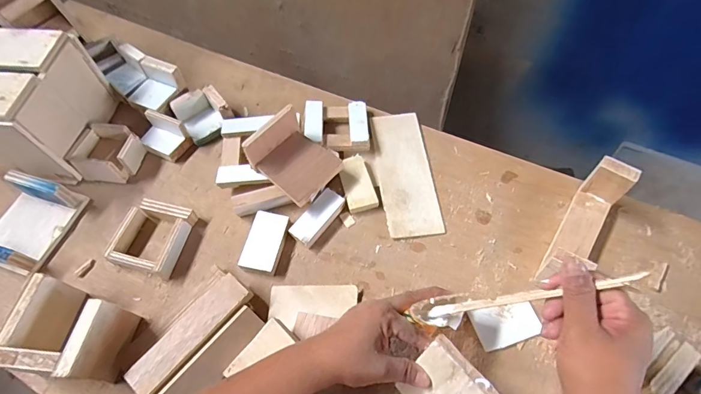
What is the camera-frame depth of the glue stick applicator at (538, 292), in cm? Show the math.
Edges: (425, 313), (649, 275)
True size across the view: about 19.4 cm
Size in the image = sqrt((649 - 425)^2 + (313 - 275)^2) = 227 px
Focal length: about 400 px
Depth = focal length * true size / size in the image = 400 * 19.4 / 227 = 34.2 cm
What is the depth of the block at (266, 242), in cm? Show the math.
Edges: (274, 213), (255, 271)
True size across the view: about 7.8 cm
Size in the image = sqrt((274 - 255)^2 + (271 - 213)^2) = 61 px
Depth = focal length * true size / size in the image = 400 * 7.8 / 61 = 51.1 cm
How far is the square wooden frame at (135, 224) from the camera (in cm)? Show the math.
Edges: (166, 202), (134, 269)
True size across the view: about 9.5 cm
Size in the image = sqrt((166 - 134)^2 + (269 - 202)^2) = 74 px
Depth = focal length * true size / size in the image = 400 * 9.5 / 74 = 51.4 cm
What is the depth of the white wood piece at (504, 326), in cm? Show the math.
Edges: (475, 332), (538, 316)
True size across the view: about 7.2 cm
Size in the image = sqrt((538 - 475)^2 + (332 - 316)^2) = 65 px
Depth = focal length * true size / size in the image = 400 * 7.2 / 65 = 44.3 cm
